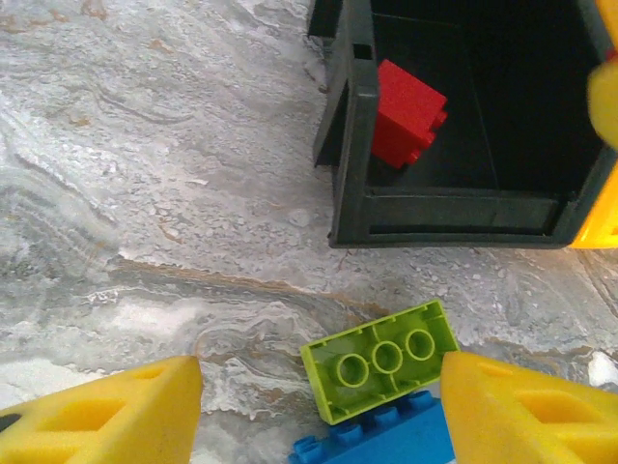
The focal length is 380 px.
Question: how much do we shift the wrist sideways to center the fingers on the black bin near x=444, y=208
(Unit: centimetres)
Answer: 5.4 centimetres to the right.

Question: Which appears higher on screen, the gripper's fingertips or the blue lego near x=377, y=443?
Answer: The gripper's fingertips.

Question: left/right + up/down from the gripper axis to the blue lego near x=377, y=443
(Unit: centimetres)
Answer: 2.1 centimetres to the right, then 5.6 centimetres down.

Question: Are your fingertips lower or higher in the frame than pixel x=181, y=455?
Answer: Higher.

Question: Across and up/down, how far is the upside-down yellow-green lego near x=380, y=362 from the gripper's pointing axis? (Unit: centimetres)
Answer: 2.7 centimetres to the right, then 5.0 centimetres down.

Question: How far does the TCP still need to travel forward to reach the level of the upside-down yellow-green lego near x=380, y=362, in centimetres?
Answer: Approx. 5.5 centimetres.

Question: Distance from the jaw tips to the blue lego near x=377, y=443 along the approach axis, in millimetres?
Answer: Approx. 22 millimetres.

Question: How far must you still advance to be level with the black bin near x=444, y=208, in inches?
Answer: Approx. 3.3 inches.

